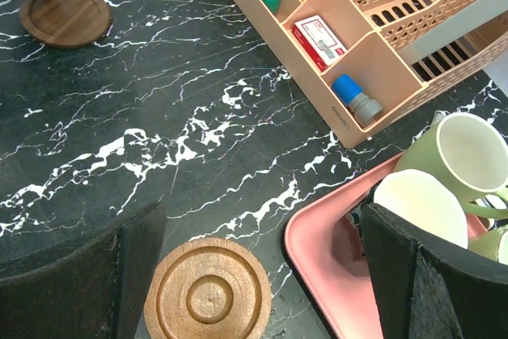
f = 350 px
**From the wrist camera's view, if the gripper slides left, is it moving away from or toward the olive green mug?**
away from

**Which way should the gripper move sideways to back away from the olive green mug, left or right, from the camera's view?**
left

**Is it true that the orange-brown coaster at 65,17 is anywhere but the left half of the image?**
no

